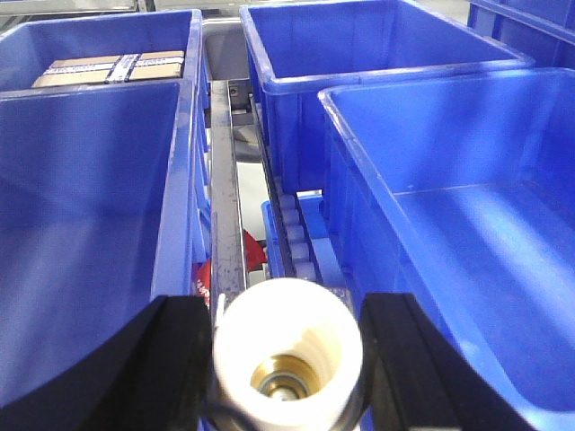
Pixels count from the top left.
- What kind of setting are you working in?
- A storage or warehouse-like area with rows of bins
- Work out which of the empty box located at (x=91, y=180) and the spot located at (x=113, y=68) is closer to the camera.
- The nearer one is the empty box.
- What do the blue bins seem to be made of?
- Plastic
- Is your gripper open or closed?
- It has a suction cup, not jaws
